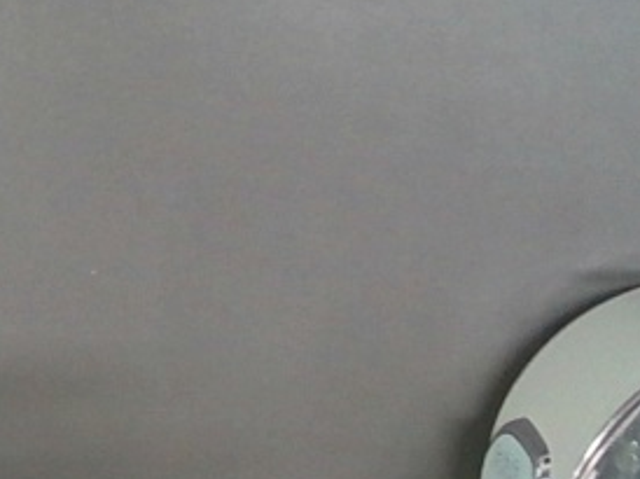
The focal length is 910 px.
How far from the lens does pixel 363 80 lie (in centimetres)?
54.8

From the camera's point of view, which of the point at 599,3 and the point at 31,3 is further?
the point at 599,3

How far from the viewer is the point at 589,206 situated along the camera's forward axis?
1.879 ft

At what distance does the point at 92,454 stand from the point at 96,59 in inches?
9.67

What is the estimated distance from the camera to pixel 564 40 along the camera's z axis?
558 millimetres

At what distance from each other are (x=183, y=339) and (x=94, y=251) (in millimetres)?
78

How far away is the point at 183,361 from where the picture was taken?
0.558 metres

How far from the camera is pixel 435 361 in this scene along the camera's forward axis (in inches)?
22.67

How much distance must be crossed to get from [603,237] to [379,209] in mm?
138

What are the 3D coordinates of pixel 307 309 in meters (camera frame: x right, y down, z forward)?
(-0.009, 0.044, 0.563)

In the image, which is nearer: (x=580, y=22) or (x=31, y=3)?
(x=31, y=3)

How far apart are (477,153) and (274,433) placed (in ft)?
0.698

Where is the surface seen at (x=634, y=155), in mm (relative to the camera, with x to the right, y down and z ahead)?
(185, -49, 571)

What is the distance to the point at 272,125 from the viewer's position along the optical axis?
54.6 centimetres

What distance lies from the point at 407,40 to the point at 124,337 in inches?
9.63

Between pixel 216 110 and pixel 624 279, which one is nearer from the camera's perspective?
pixel 216 110

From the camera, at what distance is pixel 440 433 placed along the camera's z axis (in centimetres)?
58.3

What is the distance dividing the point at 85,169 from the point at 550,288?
0.294 m

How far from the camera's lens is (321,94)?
54.6 cm

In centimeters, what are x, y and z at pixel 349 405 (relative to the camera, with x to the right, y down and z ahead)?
(1.8, 10.6, 57.4)

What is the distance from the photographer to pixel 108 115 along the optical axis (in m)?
0.534
